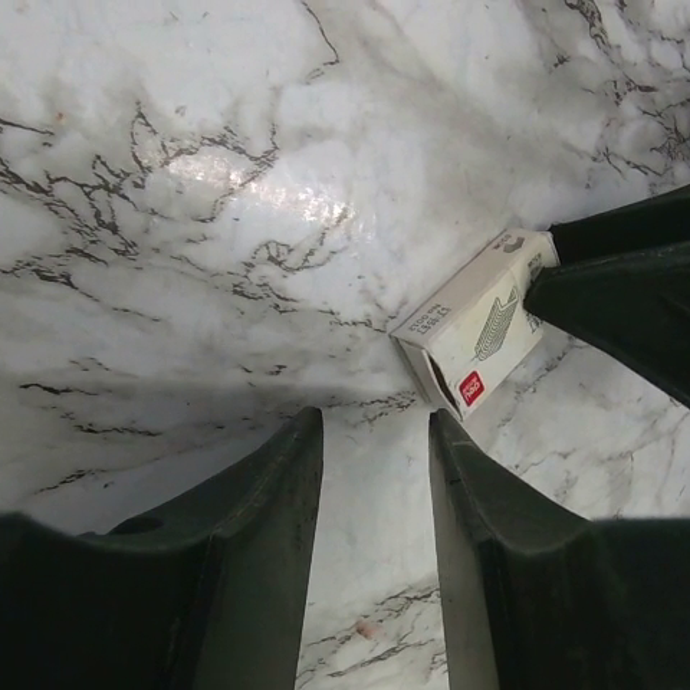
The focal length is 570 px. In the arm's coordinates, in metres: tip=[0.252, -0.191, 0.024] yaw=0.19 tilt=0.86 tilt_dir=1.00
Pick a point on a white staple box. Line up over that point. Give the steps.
White staple box: at (479, 328)
Going straight down, the gripper lands at: (346, 408)
Gap right in the image ≈ 0.035 m
Gap up in the image ≈ 0.021 m
Image right, in the arm's axes = (cos(yaw), sin(yaw)) = (cos(0.19), sin(0.19)) = (0.982, 0.189)
Image up, in the arm's axes = (-sin(yaw), cos(yaw)) = (-0.189, 0.982)
Move = gap right × image right + gap up × image up = 0.035 × (0.982, 0.189) + 0.021 × (-0.189, 0.982) = (0.030, 0.027) m
New position = tip + move = (0.252, -0.191) + (0.030, 0.027) = (0.282, -0.164) m
Distance to move = √(0.030² + 0.027²) = 0.040 m
Lined up to begin with (within 0.02 m)? 0.040 ≥ 0.02, so no
